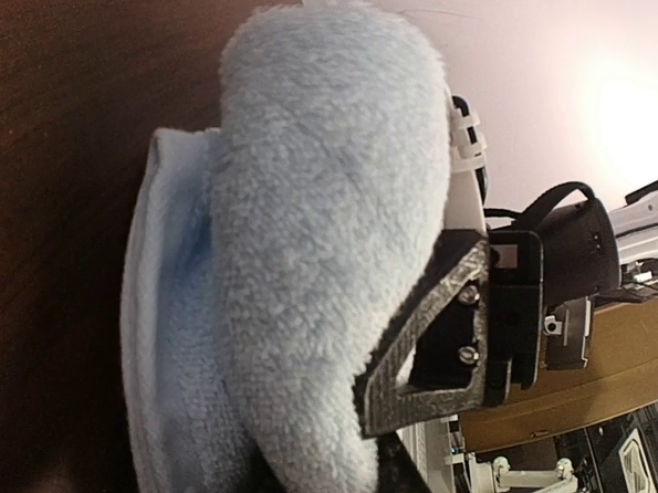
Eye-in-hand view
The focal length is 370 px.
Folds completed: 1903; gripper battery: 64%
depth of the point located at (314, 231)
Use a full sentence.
The depth of the point located at (314, 231) is 0.065 meters.
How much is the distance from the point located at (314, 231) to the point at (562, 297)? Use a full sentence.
In the real scene, the point located at (314, 231) and the point at (562, 297) are separated by 0.176 meters, point to point.
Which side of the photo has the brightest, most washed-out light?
The right side, near the top, is the brightest and most washed out.
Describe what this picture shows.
A fluffy, pale blue cloth lies against a dark brown surface beside black robotic hardware, with more equipment in the background on the right.
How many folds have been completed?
1903 folds have been completed.
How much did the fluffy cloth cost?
Can't tell from the photo.
